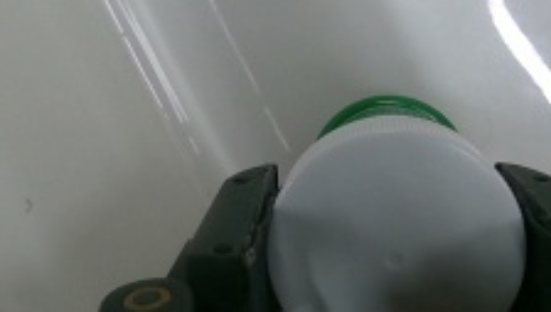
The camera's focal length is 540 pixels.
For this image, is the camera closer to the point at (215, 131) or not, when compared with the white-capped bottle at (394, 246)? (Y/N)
N

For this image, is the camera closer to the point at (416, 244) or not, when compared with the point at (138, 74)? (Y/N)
Y

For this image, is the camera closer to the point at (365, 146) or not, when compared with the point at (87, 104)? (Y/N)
Y

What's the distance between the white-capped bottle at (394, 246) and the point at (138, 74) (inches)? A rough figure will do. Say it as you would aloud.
four inches

